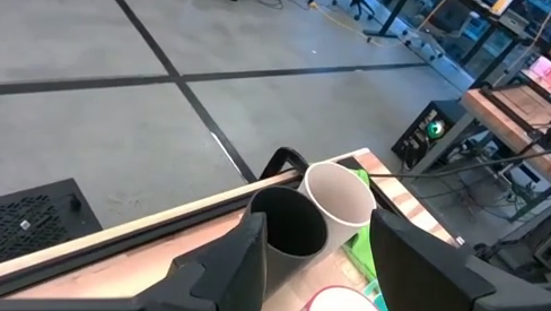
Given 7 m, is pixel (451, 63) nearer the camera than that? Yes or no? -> Yes
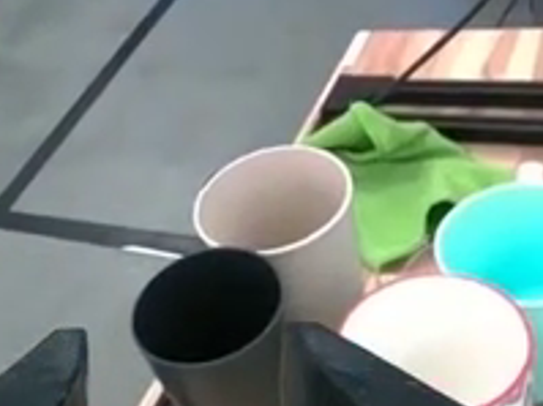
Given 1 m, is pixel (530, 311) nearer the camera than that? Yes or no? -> Yes
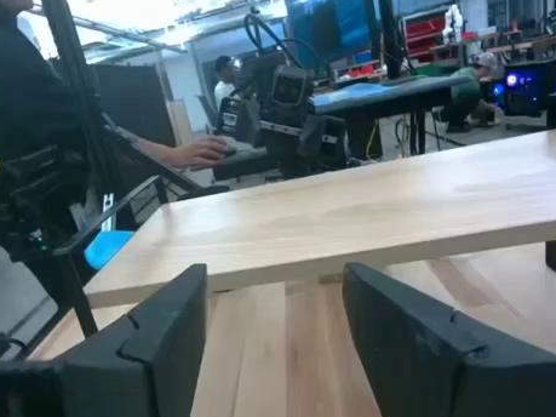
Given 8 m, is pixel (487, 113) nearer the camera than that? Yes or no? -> Yes
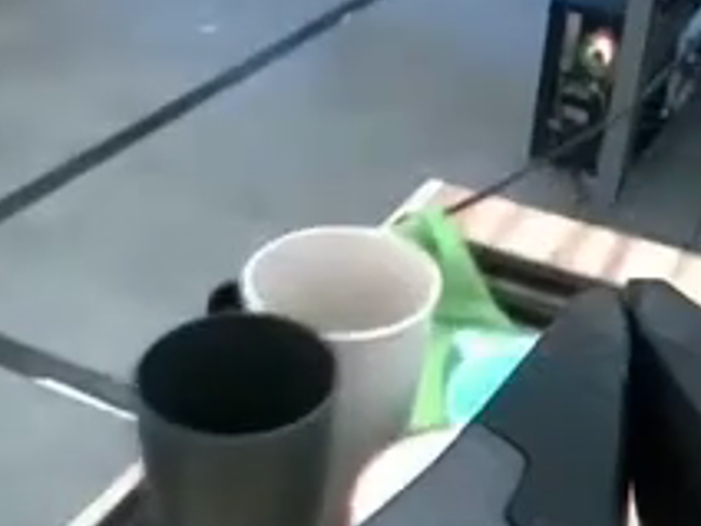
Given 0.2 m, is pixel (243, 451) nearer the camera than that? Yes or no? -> No
